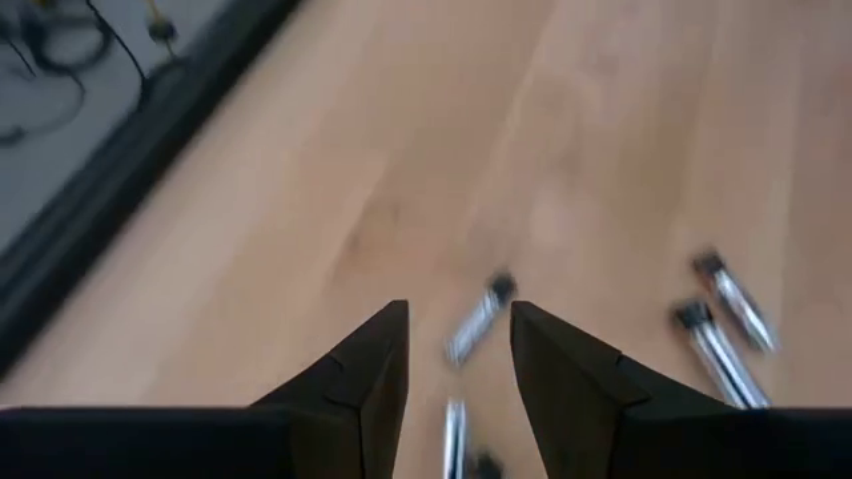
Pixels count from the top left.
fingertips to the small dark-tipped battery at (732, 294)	13.2 centimeters.
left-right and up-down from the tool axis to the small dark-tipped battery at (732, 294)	Right 11.4 centimeters; down 2.4 centimeters.
